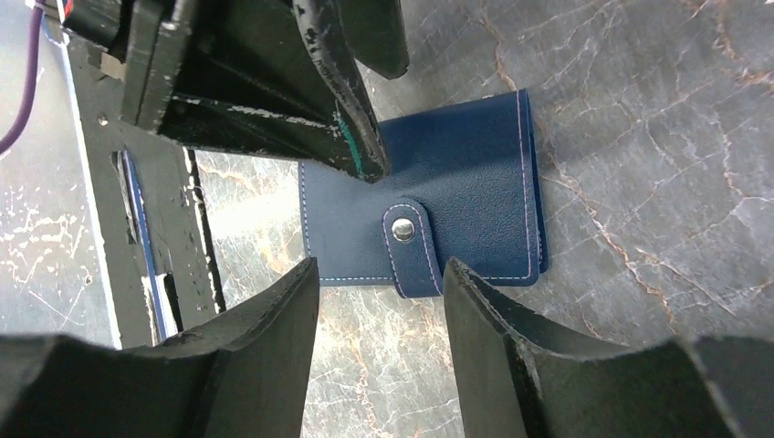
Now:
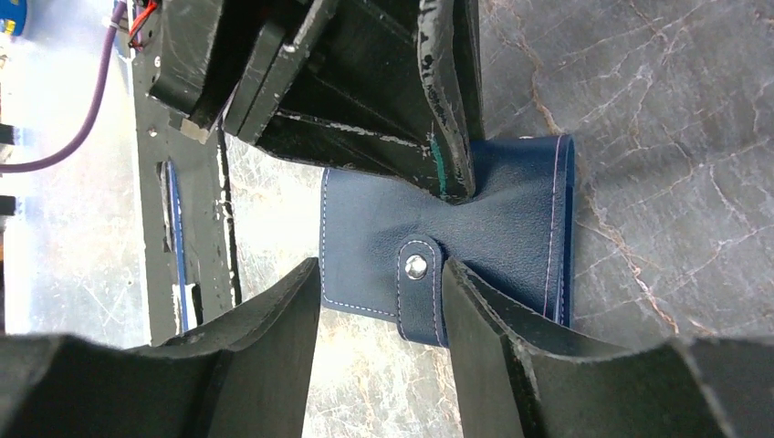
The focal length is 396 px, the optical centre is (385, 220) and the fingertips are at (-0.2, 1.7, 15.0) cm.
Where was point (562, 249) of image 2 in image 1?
[534, 203]
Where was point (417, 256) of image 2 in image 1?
[403, 219]
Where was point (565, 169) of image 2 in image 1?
[530, 129]
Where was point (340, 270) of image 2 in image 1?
[327, 245]
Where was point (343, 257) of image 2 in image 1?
[328, 232]
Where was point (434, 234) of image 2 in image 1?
[417, 197]
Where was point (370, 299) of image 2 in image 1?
[360, 268]
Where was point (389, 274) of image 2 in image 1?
[377, 241]
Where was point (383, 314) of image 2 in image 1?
[376, 279]
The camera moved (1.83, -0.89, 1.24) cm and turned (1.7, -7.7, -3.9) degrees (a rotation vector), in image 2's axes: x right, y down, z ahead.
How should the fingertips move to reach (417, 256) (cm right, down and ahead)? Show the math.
Match in image 1: (403, 219)
Lens distortion: small
Without the rotation = (403, 219) rotated by (-1.7, 7.7, 3.9) degrees = (457, 234)
Shift in x = 457 - 417 = 40 px
Pixels from centre = 457 - 385 = 72 px
Depth = (focal length * move right - pixels from centre * move ahead) / shift = (396 * 1.83 - 72 * 1.24) / 40 = (724.68 - 89.28) / 40 = 635.4 / 40 = 15.9 cm
Right of the camera = (x - centre x) * depth / focal length = (417 - 385) * 15.9 / 396 = 1.3 cm
Down from the camera = (y - centre y) * depth / focal length = (256 - 220) * 15.9 / 396 = 1.4 cm
From the fingertips = (right, down, depth) - fingertips = (1.3, 1.4, 15.9) - (-0.2, 1.7, 15.0) = (1.5, -0.3, 0.9) cm
Between the fingers? maybe
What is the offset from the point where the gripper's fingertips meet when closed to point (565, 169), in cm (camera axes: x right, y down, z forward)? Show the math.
Match in image 1: (530, 129)
Lens distortion: small
Without the rotation = (530, 129) rotated by (-1.7, 7.7, 3.9) degrees = (599, 149)
Shift in x = 599 - 565 = 34 px
Pixels from centre = 599 - 385 = 214 px
Depth = (focal length * move right - pixels from centre * move ahead) / shift = (396 * 1.83 - 214 * 1.24) / 34 = (724.68 - 265.36) / 34 = 459.32 / 34 = 13.5 cm
Right of the camera = (x - centre x) * depth / focal length = (565 - 385) * 13.5 / 396 = 6.1 cm
Down from the camera = (y - centre y) * depth / focal length = (169 - 220) * 13.5 / 396 = -1.7 cm
From the fingertips = (right, down, depth) - fingertips = (6.1, -1.7, 13.5) - (-0.2, 1.7, 15.0) = (6.3, -3.4, -1.5) cm
Between the fingers? no
